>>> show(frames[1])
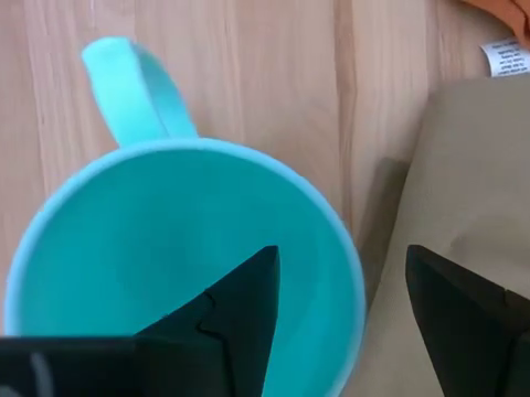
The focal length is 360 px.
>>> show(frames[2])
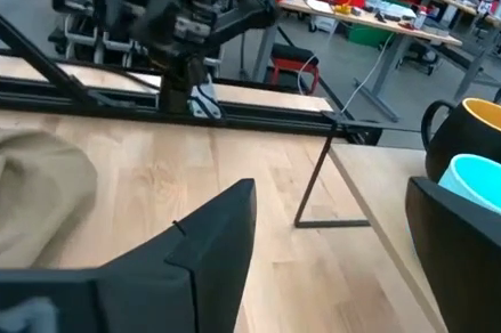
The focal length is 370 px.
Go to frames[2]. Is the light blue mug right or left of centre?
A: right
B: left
A
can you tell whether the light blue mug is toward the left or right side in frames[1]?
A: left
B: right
A
